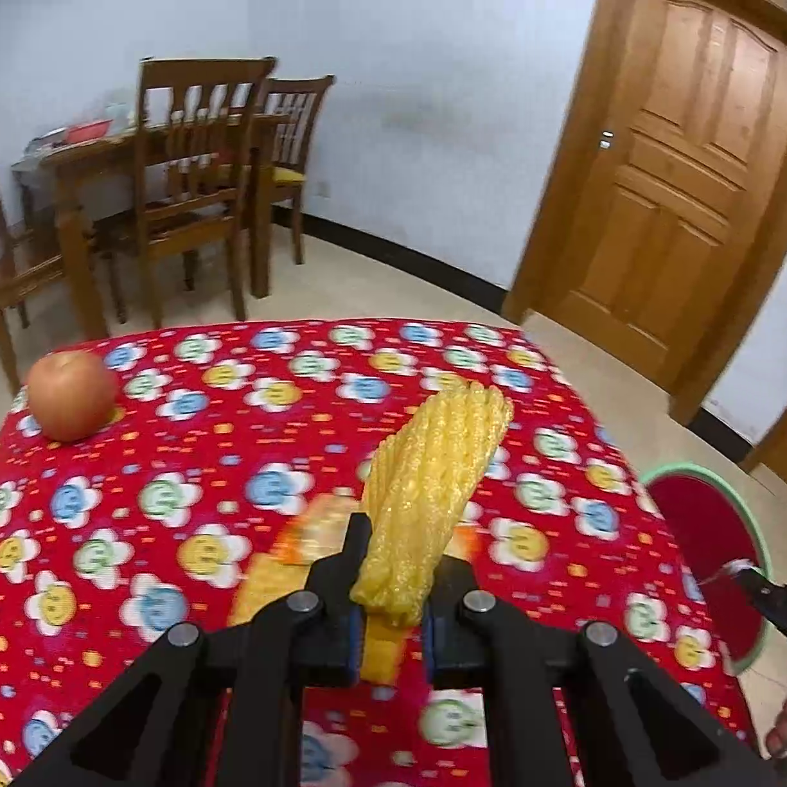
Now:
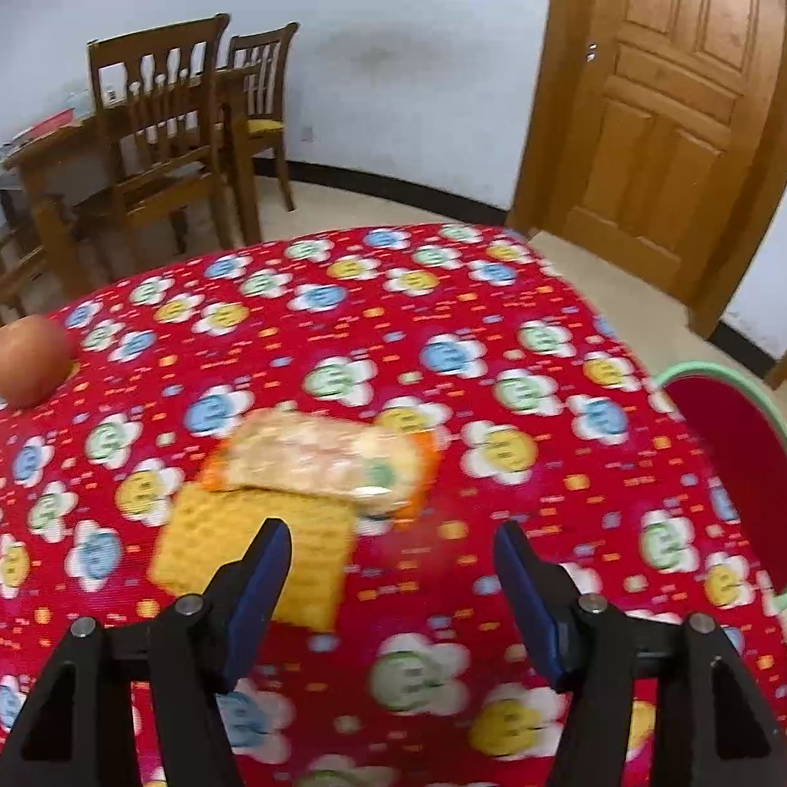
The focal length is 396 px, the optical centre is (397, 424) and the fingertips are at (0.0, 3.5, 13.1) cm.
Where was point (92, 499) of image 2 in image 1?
[150, 553]
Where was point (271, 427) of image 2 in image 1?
[339, 513]
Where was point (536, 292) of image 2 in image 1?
[548, 400]
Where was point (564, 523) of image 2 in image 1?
[567, 602]
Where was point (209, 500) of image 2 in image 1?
[283, 571]
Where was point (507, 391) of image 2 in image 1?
[525, 492]
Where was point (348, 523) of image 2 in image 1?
[406, 598]
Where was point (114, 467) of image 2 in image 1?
[173, 525]
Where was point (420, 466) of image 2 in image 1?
[458, 554]
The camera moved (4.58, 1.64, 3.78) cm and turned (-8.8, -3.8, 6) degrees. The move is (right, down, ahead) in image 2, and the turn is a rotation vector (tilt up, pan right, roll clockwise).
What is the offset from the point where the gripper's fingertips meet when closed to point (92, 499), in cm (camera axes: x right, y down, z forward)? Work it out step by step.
Match in image 1: (150, 553)
Lens distortion: too large to triangulate
Depth ~ 16.5 cm
Right of the camera ~ -16.6 cm
Down from the camera ~ 4.1 cm
Offset = (right, down, depth) - fingertips = (-16.6, 4.1, 16.5) - (0.0, 3.5, 13.1) = (-16.6, 0.6, 3.4) cm
Between the fingers? no
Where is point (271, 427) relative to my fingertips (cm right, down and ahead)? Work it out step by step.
Match in image 1: (339, 513)
Lens distortion: small
With the camera's turn undone = (339, 513) rotated by (8.8, 3.8, -6) degrees = (373, 454)
Parallax in x = 373 - 271 = 102 px
Pixels from centre = 373 - 397 = -24 px
Depth = (focal length * move right - pixels from centre * move ahead) / parallax = (396 * 4.58 - (-24) * 3.78) / 102 = (1813.68 - (-90.72)) / 102 = 1904.4 / 102 = 18.7 cm
Right of the camera ~ -6.1 cm
Down from the camera ~ 0.2 cm
Offset = (right, down, depth) - fingertips = (-6.1, 0.2, 18.7) - (0.0, 3.5, 13.1) = (-6.1, -3.3, 5.6) cm
Between the fingers? no
